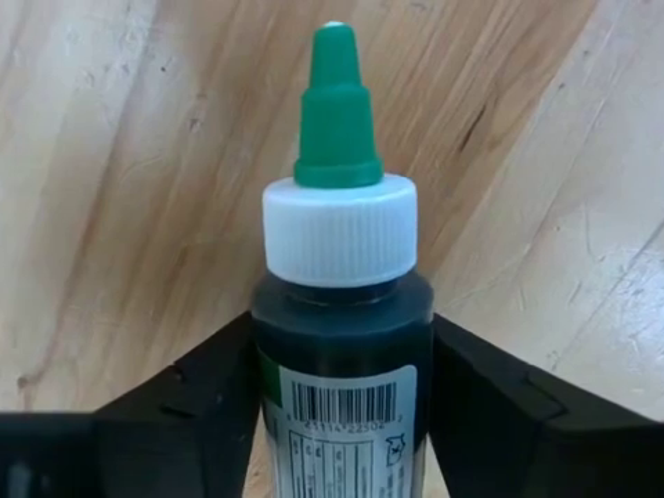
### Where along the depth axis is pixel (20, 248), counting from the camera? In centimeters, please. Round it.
around 9 centimeters

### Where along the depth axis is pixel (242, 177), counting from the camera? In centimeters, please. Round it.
around 9 centimeters

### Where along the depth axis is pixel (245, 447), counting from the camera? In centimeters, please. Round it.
around 8 centimeters

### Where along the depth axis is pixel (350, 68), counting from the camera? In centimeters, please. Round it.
around 7 centimeters

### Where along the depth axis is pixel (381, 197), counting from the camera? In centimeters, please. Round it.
around 7 centimeters

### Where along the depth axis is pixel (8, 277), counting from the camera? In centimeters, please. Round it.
around 9 centimeters

